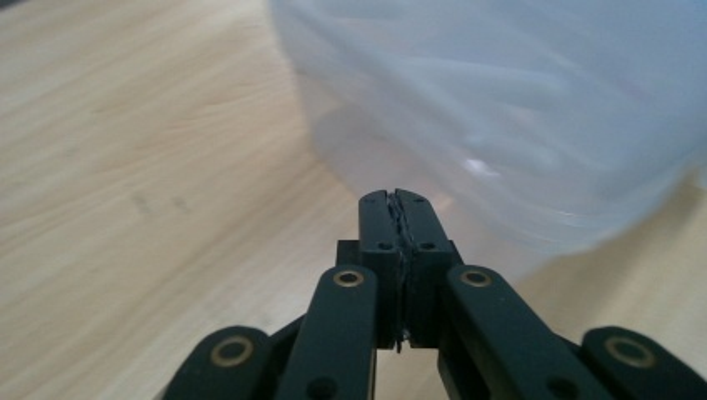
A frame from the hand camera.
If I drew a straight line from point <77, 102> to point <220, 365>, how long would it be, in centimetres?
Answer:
32.3 centimetres
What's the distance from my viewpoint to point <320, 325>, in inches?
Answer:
2.4 inches
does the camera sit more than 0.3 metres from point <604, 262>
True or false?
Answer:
false
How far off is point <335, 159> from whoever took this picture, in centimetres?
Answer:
26.1 centimetres
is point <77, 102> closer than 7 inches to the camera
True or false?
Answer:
false
